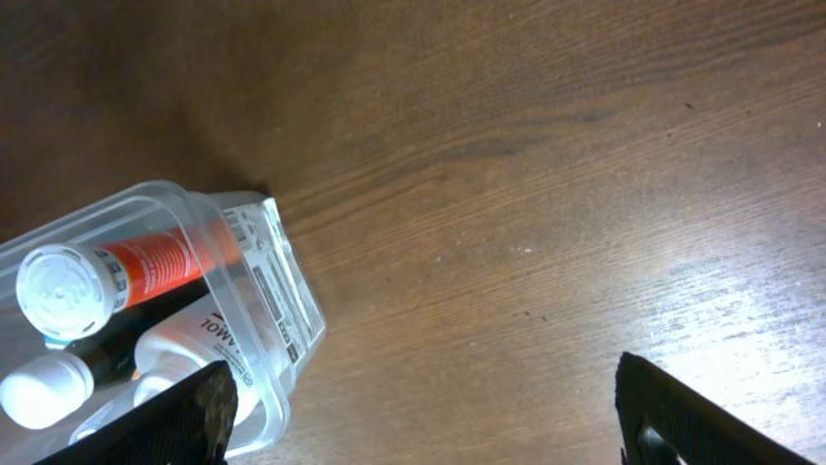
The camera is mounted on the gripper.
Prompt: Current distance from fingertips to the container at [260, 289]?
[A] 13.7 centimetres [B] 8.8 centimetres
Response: A

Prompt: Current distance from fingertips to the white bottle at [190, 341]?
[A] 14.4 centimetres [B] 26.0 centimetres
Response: A

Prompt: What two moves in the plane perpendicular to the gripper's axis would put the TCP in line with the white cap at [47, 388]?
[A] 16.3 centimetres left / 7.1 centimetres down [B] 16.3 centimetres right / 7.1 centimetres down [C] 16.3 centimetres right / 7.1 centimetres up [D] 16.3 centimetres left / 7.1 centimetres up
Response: A

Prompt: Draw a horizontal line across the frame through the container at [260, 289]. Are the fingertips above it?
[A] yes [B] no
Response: B

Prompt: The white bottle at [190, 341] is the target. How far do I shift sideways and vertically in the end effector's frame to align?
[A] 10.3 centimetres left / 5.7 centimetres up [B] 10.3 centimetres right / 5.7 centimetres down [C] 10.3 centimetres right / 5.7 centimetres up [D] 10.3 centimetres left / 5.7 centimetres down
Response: D

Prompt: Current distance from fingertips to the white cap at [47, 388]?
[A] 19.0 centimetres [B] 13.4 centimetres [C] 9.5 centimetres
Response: A

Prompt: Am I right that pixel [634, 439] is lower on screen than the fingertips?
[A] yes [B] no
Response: A

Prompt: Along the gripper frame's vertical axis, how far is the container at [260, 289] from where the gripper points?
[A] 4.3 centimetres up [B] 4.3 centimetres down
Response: B

